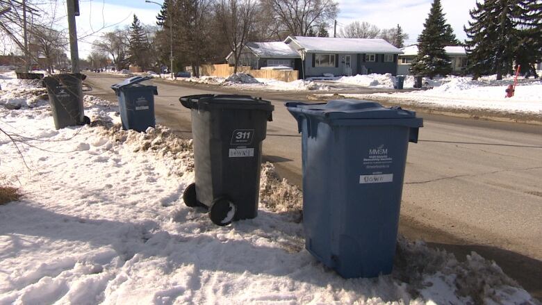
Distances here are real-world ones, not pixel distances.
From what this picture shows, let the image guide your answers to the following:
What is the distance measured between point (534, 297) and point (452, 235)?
121 cm

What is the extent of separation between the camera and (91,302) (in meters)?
2.57

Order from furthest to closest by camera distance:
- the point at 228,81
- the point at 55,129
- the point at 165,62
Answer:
the point at 165,62 > the point at 228,81 > the point at 55,129

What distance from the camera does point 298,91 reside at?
1145 inches

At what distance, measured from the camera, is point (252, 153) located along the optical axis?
12.6 ft

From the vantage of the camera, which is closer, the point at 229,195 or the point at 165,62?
the point at 229,195

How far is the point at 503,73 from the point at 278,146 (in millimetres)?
37503

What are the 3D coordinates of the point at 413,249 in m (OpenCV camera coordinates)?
(1.16, 0.80, 3.27)

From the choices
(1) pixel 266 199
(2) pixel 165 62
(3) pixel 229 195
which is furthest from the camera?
(2) pixel 165 62

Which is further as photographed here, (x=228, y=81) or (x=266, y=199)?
(x=228, y=81)

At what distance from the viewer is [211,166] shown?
3.81 m

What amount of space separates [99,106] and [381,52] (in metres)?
37.7

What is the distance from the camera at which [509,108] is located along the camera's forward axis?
601 inches

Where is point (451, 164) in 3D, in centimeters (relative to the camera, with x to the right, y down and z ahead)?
(317, 21, 700)

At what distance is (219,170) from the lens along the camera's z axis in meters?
3.79

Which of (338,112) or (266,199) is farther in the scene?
(266,199)

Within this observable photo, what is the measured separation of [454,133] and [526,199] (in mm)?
5707

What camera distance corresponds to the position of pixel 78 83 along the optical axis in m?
8.16

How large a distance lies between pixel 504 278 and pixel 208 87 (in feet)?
110

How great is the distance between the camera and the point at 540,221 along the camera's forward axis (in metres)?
4.44

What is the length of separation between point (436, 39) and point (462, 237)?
139 feet

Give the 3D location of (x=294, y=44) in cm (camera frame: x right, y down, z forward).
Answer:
(277, -1252, 4603)

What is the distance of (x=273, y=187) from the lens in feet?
16.3
